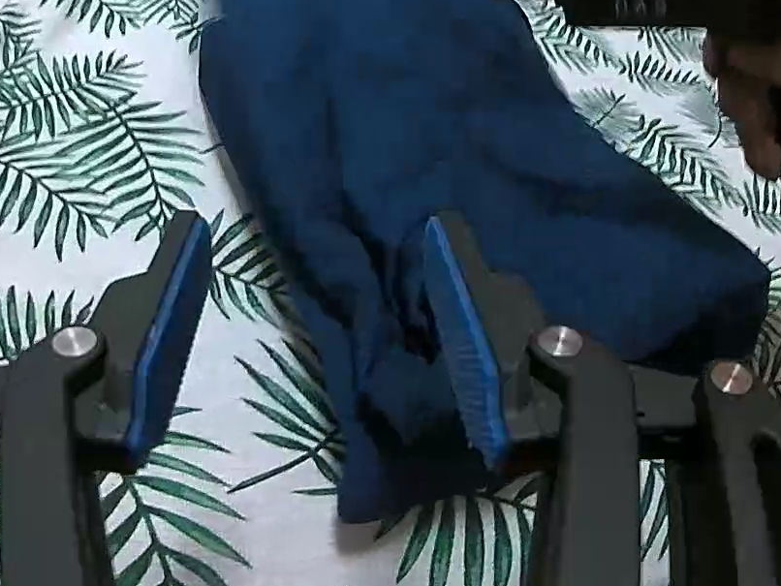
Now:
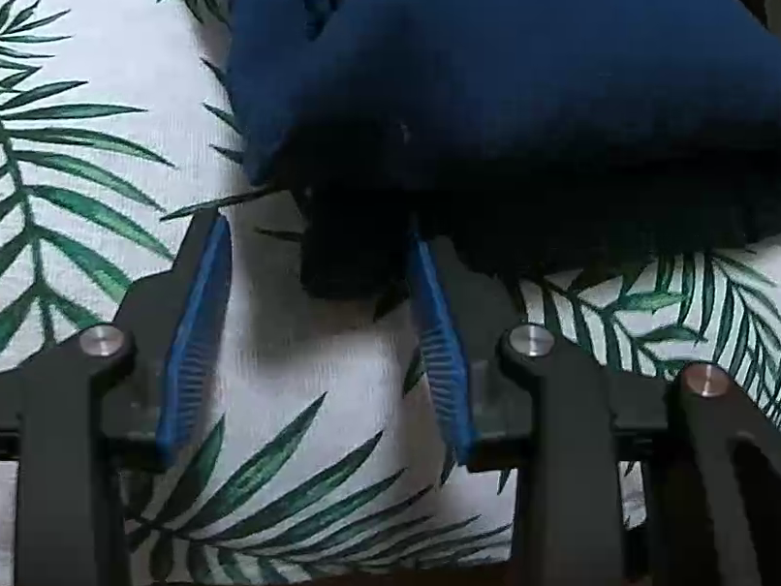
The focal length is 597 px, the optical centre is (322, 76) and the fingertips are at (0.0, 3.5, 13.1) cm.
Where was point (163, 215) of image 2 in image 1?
[229, 489]
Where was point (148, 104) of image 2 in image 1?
[201, 403]
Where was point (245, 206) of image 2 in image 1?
[288, 473]
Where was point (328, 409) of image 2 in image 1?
out of view
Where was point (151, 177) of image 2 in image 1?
[215, 462]
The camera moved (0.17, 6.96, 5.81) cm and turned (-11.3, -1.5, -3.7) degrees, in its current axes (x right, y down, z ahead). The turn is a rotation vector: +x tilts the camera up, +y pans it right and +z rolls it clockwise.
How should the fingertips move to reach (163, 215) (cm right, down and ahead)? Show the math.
Match in image 1: (229, 489)
Lens distortion: too large to triangulate
Estimated depth ≈ 12.8 cm
Right of the camera ≈ -3.6 cm
Down from the camera ≈ 3.1 cm
From the fingertips = (right, down, depth) - fingertips = (-3.6, 3.1, 12.8) - (0.0, 3.5, 13.1) = (-3.6, -0.4, -0.3) cm
Between the fingers? maybe
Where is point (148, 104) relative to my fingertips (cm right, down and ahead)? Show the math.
Match in image 1: (201, 403)
Lens distortion: too large to triangulate
Estimated depth ≈ 15.4 cm
Right of the camera = (x - centre x) · depth / focal length = (148 - 322) · 15.4 / 597 = -4.5 cm
Down from the camera = (y - centre y) · depth / focal length = (104 - 76) · 15.4 / 597 = 0.7 cm
From the fingertips = (right, down, depth) - fingertips = (-4.5, 0.7, 15.4) - (0.0, 3.5, 13.1) = (-4.5, -2.8, 2.3) cm
Between the fingers? no
